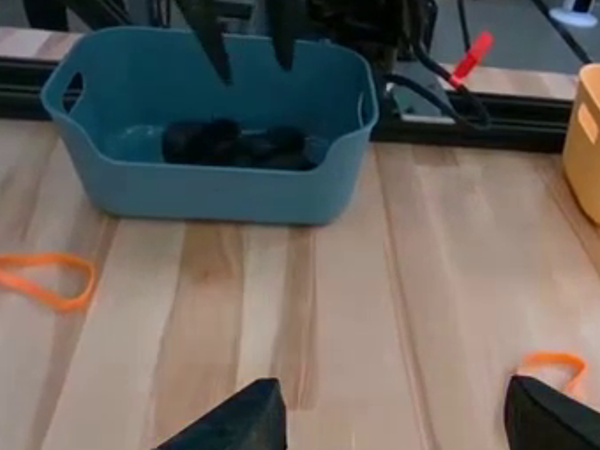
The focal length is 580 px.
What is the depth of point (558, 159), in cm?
51.4
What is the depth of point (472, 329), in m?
0.350
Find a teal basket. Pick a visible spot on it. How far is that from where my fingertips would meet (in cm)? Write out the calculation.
Where the fingertips would meet: at (408, 407), depth ≈ 10.9 cm
Teal basket: at (140, 69), depth ≈ 43.0 cm
Ahead = object depth - fingertip depth = 43.0 - 10.9 = 32.1 cm
Right of the fingertips ≈ -17.1 cm
Down from the fingertips ≈ -19.9 cm
Total distance = √(ahead² + right² + down²) = √(32.1² + (-17.1)² + (-19.9)²) = 41.5 cm
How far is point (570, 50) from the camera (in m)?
3.135
